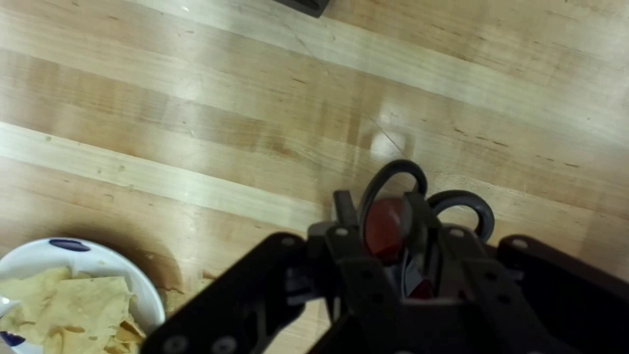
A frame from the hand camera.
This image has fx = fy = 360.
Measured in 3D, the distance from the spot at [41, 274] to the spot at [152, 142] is 0.13 m.
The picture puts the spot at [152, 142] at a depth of 0.27 m.
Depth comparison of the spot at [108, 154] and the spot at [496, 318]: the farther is the spot at [108, 154].
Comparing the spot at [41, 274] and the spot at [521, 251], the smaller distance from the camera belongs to the spot at [521, 251].
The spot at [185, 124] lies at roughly 0.26 m from the camera.
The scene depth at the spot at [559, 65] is 0.25 m.
